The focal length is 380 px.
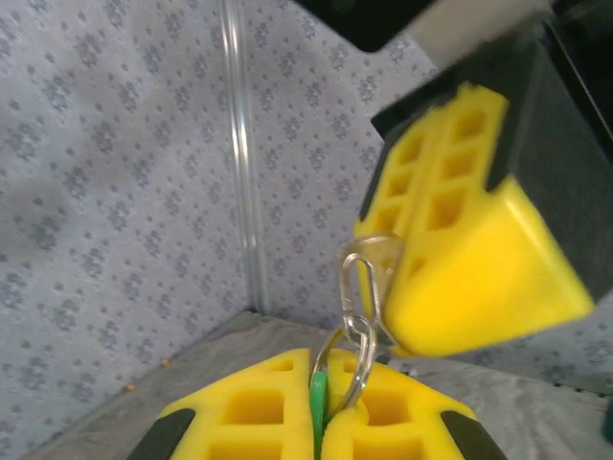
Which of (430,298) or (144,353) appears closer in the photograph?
(430,298)

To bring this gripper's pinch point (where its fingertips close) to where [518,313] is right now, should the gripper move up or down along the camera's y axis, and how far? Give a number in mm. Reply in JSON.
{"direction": "up", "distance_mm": 18}

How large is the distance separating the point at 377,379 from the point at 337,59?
744 mm

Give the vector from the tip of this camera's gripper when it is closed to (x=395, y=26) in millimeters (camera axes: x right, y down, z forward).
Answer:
(25, -98, 22)

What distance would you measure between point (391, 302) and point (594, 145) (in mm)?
59

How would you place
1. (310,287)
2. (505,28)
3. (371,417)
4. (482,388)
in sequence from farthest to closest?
(310,287) → (482,388) → (505,28) → (371,417)

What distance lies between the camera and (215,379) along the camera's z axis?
660mm

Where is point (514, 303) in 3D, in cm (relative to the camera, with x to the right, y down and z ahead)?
(4.1, 1.5, 7.5)

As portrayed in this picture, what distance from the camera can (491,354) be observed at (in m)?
0.71

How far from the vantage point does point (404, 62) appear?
667 millimetres

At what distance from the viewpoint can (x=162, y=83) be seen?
2.260 feet

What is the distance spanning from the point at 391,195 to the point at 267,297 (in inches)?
35.03

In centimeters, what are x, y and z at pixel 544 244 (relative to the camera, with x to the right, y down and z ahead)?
(4.5, 0.3, 7.1)

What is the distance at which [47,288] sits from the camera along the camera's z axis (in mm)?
546

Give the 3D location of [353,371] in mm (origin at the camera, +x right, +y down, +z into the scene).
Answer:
(9, 29, 78)

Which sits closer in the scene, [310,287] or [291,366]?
[291,366]

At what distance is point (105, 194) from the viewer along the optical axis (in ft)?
2.01

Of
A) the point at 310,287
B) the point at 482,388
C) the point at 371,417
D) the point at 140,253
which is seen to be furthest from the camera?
the point at 310,287

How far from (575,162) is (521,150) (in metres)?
0.02

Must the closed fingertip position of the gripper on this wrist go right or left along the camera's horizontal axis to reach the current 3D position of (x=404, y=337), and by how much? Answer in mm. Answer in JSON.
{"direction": "right", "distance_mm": 19}

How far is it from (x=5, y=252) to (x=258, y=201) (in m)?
0.50

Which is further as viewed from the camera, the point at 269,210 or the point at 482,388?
the point at 269,210

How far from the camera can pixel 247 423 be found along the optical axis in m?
0.07

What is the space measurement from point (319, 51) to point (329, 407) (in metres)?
0.77

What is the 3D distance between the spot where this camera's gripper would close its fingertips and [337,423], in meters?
0.03

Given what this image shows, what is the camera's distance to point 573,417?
53.2 cm

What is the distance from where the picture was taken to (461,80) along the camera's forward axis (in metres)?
0.11
